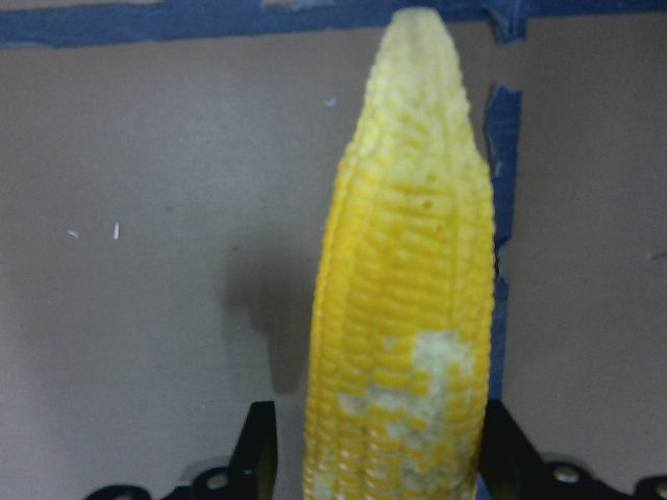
I want to know how far the spot at (323, 426) is from the camera. Use centimetres.
=> About 12.1 centimetres.
How far away does the spot at (113, 104) sit from the point where this was shot (centimetres)?
=> About 14.0 centimetres.
what is distance of the spot at (183, 47) to the camera
Use centimetres.
=> About 13.5 centimetres.
Is the spot at (328, 49) nearer the camera than the spot at (396, 238), or is it the reverse?
=> The spot at (396, 238).
Which is closer: the spot at (280, 76), the spot at (247, 349)?
=> The spot at (280, 76).
